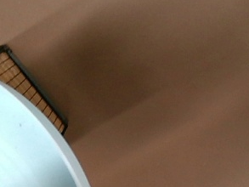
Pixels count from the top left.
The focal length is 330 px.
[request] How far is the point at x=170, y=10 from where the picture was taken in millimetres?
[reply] ~465 millimeters
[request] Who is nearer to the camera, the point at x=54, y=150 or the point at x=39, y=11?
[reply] The point at x=54, y=150
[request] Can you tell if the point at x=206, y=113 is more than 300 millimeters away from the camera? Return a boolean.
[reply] True
